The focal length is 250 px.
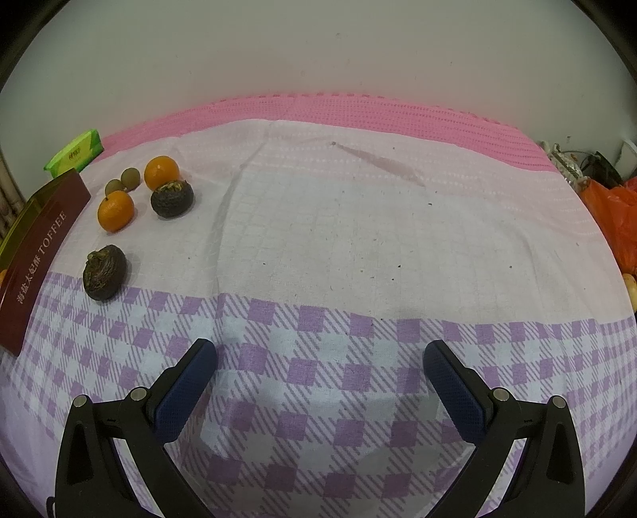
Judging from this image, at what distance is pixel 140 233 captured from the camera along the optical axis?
6.22 inches

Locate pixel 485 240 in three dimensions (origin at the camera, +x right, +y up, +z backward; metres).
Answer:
(0.122, 0.024, -0.150)

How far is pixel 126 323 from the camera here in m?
0.115

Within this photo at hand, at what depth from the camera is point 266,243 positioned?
14.1 centimetres

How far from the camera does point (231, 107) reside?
0.316m

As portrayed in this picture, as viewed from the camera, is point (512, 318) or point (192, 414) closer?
point (192, 414)

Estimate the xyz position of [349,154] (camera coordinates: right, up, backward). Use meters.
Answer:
(0.028, 0.107, -0.203)

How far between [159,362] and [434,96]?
492 mm

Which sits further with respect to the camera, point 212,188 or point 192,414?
point 212,188

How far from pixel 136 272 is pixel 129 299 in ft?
0.071

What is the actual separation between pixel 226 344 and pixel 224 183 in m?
0.140

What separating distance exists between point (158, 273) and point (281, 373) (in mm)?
104

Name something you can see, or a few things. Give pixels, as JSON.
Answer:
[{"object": "orange plastic bag", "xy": [613, 215]}]

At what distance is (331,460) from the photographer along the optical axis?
0.081m

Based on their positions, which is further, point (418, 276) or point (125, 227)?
point (125, 227)

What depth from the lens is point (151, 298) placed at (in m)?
0.126

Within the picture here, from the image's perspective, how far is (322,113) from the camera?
277 millimetres

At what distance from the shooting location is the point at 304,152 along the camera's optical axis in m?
0.204
